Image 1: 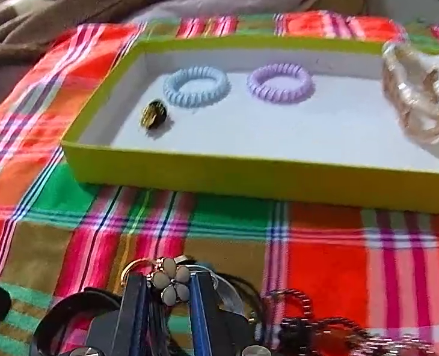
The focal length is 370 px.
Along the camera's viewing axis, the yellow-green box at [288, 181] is 19.2cm out.
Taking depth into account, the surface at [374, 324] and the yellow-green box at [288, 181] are 8.4cm apart.
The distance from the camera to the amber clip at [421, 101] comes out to 20.7cm.
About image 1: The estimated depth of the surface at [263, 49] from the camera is 29.6cm.
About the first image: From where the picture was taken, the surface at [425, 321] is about 14.7cm away.
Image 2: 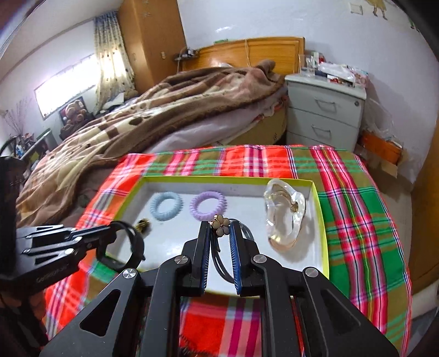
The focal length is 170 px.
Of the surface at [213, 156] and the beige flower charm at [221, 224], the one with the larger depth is the surface at [213, 156].
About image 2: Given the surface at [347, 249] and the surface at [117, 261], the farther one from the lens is the surface at [347, 249].
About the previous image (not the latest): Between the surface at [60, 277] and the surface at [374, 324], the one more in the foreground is the surface at [374, 324].
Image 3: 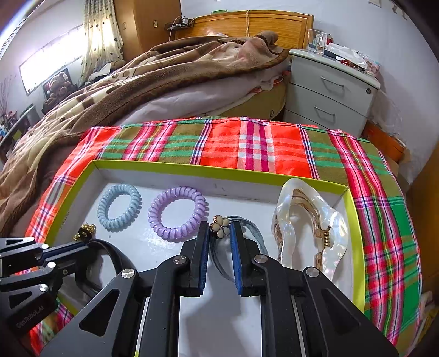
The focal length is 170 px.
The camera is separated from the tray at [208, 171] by 14.1cm.
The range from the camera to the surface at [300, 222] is 13.2cm.
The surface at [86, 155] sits 21.1cm from the camera.
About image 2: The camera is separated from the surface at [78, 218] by 38.4cm.
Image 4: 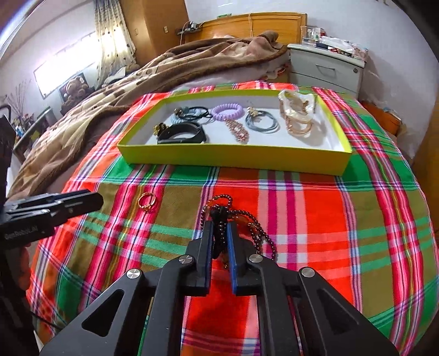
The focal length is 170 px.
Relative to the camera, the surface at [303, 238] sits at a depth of 11.8cm.
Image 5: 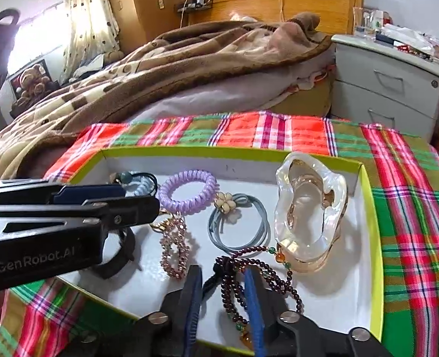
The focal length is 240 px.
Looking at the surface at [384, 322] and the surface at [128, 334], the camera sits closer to the surface at [128, 334].
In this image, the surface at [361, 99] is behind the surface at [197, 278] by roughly 55.5cm.
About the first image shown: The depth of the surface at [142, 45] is 31.1cm.
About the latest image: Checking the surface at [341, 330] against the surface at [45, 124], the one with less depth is the surface at [341, 330].
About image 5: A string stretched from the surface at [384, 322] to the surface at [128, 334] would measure 14.4cm.
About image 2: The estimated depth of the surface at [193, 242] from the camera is 9.6cm.
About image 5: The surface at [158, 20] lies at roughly 157.6cm from the camera.
